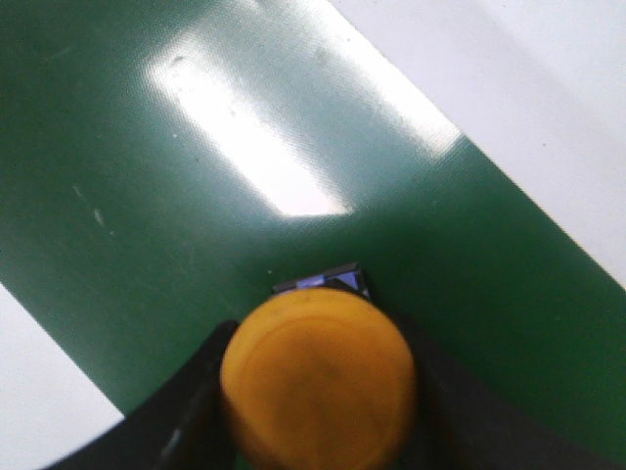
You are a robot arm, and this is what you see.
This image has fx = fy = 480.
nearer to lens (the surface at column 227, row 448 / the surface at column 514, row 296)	surface at column 227, row 448
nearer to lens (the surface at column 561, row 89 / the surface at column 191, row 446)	surface at column 191, row 446
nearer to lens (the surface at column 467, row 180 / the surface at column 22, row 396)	surface at column 467, row 180
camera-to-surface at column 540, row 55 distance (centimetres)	23.6
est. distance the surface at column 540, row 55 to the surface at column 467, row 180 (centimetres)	11.6
